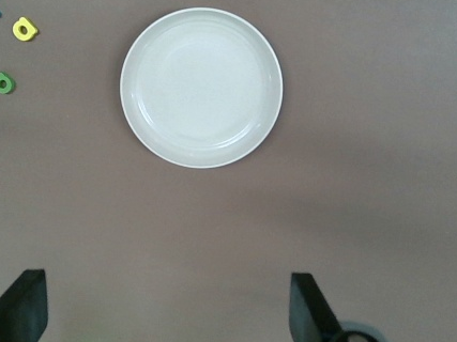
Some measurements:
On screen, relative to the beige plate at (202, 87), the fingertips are lower.
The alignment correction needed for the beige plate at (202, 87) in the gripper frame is 18 millimetres to the right and 73 millimetres up.
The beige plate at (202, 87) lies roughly 379 millimetres from the fingertips.
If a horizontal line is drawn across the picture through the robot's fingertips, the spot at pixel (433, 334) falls below it.
